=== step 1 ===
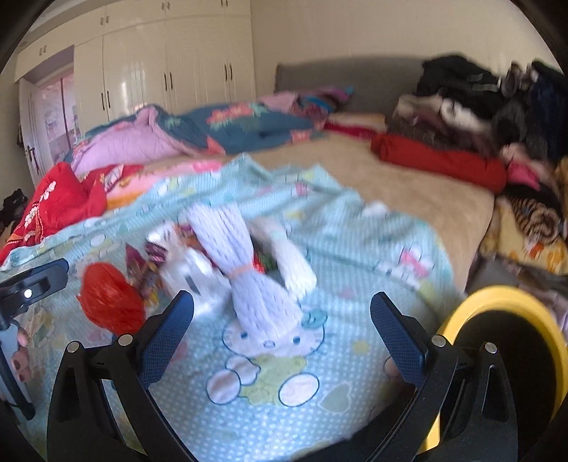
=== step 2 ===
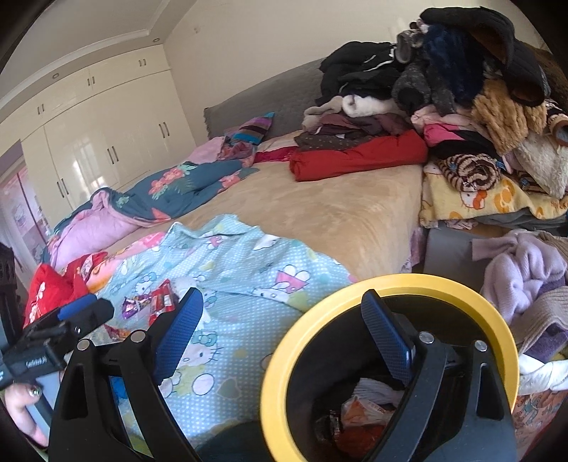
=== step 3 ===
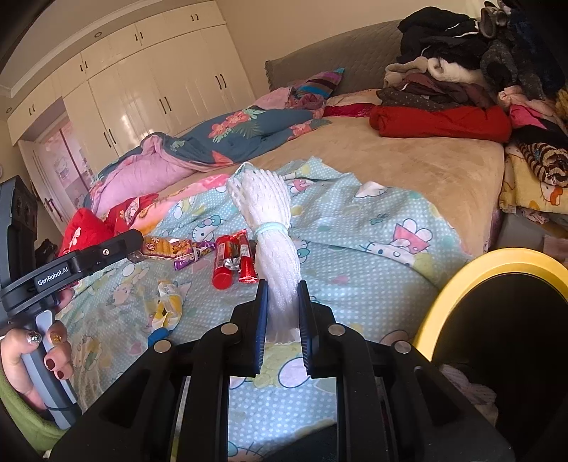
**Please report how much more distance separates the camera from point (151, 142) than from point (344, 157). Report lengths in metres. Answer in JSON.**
{"result_m": 0.504}

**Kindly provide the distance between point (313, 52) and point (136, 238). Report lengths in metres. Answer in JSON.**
{"result_m": 1.919}

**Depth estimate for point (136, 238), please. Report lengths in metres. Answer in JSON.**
{"result_m": 0.160}

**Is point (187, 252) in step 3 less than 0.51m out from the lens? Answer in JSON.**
{"result": true}

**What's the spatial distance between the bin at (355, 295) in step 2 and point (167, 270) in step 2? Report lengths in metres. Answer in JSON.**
{"result_m": 0.406}

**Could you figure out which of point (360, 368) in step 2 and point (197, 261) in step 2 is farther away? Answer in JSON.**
{"result": "point (197, 261) in step 2"}

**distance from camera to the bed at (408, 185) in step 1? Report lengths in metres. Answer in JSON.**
{"result_m": 0.496}

